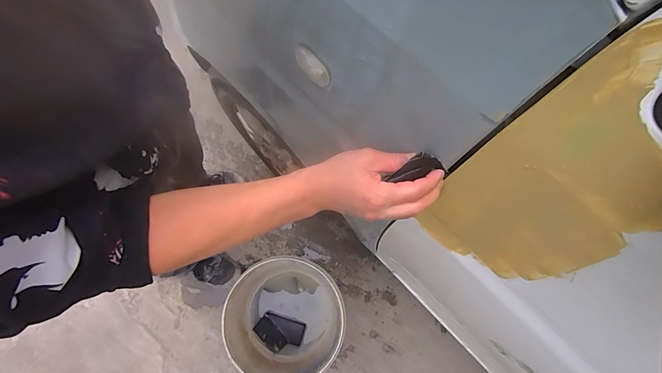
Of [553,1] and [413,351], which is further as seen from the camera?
[413,351]

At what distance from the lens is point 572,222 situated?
0.949 feet

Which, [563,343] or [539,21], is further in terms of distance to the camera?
[563,343]

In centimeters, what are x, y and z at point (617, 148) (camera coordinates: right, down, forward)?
(19.4, -2.5, 23.8)

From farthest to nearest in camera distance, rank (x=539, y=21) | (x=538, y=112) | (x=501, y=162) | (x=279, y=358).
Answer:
(x=279, y=358)
(x=501, y=162)
(x=538, y=112)
(x=539, y=21)

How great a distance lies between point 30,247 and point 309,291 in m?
0.981

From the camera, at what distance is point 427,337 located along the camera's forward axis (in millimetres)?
1183

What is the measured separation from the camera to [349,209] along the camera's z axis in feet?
1.214

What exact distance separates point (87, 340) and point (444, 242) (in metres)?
1.262

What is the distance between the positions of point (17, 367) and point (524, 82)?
158.7 cm

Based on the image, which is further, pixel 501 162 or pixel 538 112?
pixel 501 162

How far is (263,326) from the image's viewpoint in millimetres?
1111

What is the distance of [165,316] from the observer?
3.925 ft

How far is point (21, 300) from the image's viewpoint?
9.03 inches

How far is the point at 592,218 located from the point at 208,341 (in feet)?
3.955

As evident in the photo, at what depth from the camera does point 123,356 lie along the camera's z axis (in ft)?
3.814

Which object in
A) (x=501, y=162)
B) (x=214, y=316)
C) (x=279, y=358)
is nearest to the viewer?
(x=501, y=162)

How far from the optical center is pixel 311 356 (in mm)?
1080

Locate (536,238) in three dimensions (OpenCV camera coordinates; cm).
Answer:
(19.2, 4.8, 33.0)

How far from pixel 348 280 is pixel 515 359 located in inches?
29.32

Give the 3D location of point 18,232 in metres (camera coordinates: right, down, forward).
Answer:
(-0.199, 0.029, 0.224)

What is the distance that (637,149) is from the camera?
0.756 ft

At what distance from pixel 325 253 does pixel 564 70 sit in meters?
1.119
